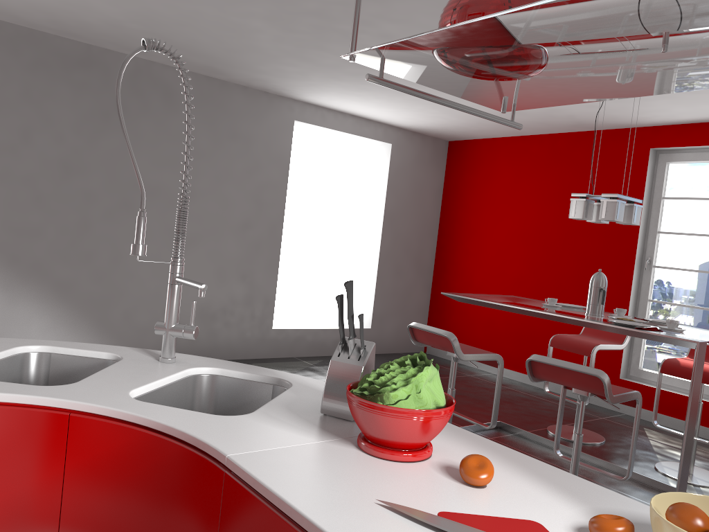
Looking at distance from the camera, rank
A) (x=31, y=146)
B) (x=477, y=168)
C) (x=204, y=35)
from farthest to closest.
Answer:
(x=477, y=168) → (x=31, y=146) → (x=204, y=35)

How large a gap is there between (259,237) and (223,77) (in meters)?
1.51

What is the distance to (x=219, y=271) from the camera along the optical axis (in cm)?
578

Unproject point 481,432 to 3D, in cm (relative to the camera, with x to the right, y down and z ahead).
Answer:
(93, 122, 448)

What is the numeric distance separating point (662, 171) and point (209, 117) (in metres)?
4.12

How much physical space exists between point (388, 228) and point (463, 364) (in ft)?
5.83

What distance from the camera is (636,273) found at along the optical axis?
560cm

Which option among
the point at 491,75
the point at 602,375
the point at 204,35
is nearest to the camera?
the point at 491,75

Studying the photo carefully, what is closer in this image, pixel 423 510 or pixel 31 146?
pixel 423 510

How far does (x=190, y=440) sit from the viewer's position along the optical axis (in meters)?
1.24

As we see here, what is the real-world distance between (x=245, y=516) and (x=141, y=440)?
361 millimetres

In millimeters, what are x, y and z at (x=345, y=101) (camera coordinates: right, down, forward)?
(-83, -1583, 5912)

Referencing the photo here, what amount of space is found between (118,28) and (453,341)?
323 cm

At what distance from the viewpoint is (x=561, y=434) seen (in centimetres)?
462

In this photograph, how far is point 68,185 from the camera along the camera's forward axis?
16.0ft

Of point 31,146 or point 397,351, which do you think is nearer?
point 31,146

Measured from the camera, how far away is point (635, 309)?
223 inches

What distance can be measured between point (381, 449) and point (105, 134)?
4.57 m

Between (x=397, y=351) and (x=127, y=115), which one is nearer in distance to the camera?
(x=127, y=115)

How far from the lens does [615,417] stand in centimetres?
538

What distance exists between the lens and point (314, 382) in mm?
1785

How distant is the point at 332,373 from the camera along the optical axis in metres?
1.48

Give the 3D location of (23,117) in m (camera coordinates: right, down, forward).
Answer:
(-2.50, -1.13, 4.65)
